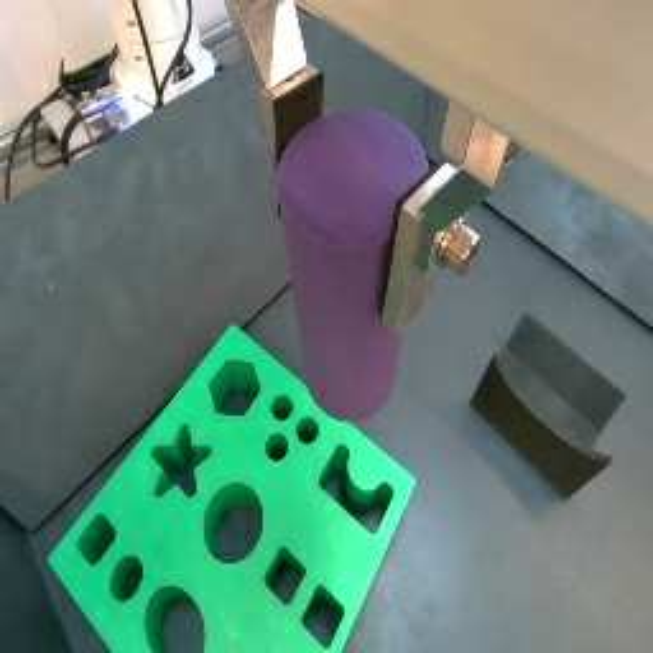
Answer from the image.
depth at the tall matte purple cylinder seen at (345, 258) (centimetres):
12
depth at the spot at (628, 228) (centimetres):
46
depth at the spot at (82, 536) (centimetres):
34
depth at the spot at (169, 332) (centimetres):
44
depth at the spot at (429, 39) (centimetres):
6
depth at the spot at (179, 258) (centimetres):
45
